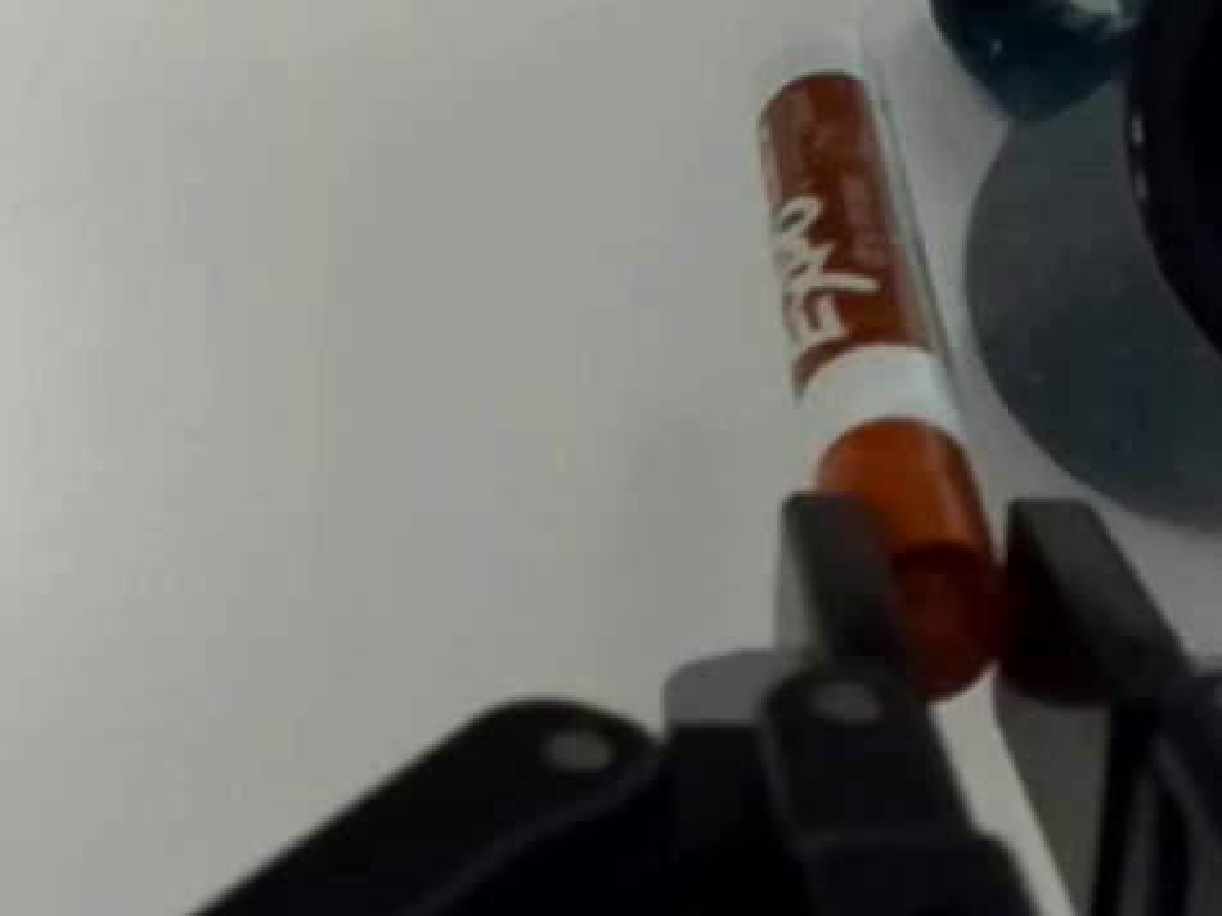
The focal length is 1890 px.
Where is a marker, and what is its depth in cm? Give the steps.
Pixel: (842, 217)
Edges: (798, 405), (942, 366)
Size in the image = sqrt((942 - 798)**2 + (405 - 366)**2) = 149 px
Real size ~ 1.6 cm
Distance = focal length * real size / size in the image = 1890 * 1.6 / 149 = 20.3 cm
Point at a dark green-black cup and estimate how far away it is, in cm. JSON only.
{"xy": [1156, 333], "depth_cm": 29.3}
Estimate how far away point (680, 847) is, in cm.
12.0
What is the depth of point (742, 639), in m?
0.351
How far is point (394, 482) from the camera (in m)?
0.347
